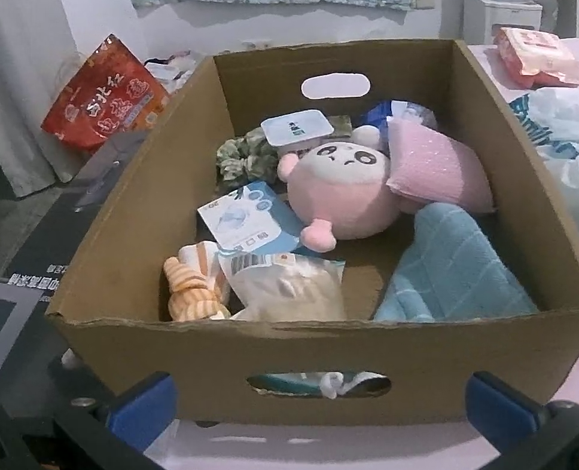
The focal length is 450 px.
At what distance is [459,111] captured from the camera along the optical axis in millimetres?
408

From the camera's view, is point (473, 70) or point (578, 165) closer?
point (578, 165)

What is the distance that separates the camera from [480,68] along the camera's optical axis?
0.358 metres

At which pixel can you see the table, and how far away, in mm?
[317, 468], 241 mm

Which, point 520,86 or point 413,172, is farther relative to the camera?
point 520,86

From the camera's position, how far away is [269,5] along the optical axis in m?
1.690

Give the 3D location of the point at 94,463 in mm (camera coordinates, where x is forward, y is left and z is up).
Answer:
(67, 36, -40)

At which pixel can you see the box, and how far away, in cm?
[317, 349], 19.0 cm

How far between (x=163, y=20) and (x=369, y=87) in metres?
1.582

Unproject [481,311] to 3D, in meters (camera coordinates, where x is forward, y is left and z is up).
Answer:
(0.238, -0.110, -0.043)

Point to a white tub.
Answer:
(296, 128)

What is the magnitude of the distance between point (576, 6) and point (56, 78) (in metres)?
1.992

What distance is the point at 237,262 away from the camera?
0.311 metres

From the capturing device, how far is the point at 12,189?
1492mm

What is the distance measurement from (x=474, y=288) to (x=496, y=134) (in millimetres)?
129

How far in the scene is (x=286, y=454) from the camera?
251 millimetres

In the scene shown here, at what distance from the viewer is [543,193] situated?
8.70 inches

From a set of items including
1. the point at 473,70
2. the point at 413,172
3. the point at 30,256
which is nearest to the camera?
the point at 413,172

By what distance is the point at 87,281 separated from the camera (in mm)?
237

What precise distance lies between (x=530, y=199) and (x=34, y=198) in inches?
62.58
